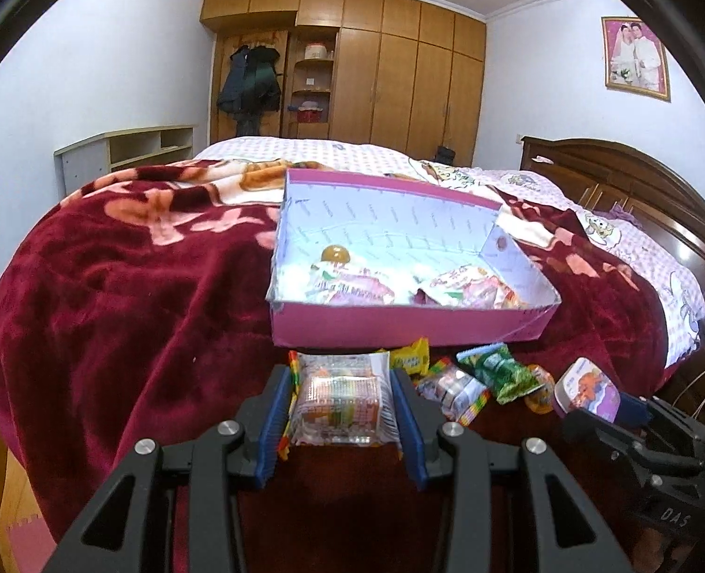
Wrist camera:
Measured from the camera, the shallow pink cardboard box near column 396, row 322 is 8.1 in away.
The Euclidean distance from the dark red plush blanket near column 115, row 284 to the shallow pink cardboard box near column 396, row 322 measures 9.7 in.
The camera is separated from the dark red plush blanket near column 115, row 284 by 7.6 in.
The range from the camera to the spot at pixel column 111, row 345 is 6.3 in.
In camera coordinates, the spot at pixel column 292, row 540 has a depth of 4.1 in.
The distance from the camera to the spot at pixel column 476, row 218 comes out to 13.6 in.
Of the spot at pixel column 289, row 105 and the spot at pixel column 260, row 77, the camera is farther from the spot at pixel column 289, row 105.
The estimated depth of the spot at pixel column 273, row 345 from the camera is 8.4 in.
